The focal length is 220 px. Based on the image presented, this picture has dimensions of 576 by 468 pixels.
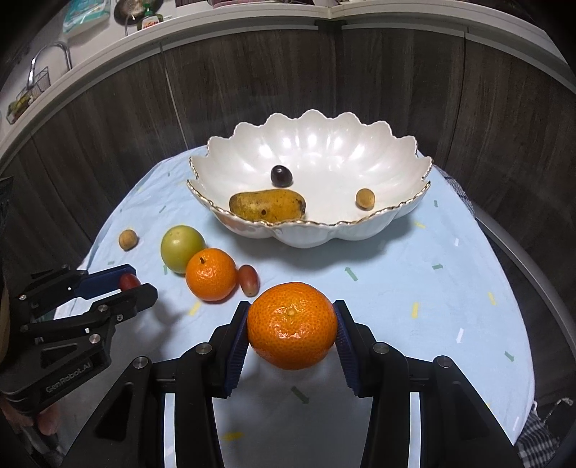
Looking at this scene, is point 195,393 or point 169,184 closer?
point 195,393

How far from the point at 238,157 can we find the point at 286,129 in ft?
0.31

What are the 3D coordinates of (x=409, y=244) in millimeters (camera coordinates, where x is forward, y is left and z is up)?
(206, -122, 3)

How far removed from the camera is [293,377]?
5.40 inches

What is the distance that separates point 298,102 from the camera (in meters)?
0.51

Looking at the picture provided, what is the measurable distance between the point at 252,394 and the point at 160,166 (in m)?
0.45

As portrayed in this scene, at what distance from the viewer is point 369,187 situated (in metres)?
0.27

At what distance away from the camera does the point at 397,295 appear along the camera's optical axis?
0.17 m

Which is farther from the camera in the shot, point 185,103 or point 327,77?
point 327,77

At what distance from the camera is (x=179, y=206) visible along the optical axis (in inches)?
11.19

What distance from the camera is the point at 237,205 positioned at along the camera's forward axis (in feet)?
0.66

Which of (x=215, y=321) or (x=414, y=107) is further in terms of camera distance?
(x=414, y=107)

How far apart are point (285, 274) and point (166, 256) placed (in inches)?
4.47

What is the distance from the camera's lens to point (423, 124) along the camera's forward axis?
34.2 cm

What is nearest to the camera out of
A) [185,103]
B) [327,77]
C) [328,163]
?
[328,163]

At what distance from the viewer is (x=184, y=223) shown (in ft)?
0.85

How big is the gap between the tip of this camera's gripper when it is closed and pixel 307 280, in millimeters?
65

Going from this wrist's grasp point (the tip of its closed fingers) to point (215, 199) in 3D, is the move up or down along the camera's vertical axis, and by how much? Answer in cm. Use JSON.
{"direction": "up", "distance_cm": 8.7}

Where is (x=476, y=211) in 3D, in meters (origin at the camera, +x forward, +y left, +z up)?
(0.315, -0.359, 0.071)

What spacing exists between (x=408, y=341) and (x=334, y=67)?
0.67 metres

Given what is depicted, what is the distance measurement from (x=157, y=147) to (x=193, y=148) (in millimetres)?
105

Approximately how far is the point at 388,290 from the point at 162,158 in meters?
0.55

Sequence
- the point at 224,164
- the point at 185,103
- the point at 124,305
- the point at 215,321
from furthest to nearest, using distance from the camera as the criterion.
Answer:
the point at 185,103 → the point at 224,164 → the point at 215,321 → the point at 124,305

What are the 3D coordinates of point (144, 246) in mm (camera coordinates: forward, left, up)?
(237, 185, 1)

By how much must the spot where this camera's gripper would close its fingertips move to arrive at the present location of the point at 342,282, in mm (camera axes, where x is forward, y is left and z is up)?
(59, -44, 6)

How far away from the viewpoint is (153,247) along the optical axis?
9.22 inches

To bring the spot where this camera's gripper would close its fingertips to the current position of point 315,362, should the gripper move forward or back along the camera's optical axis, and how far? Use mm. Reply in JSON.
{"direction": "back", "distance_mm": 37}
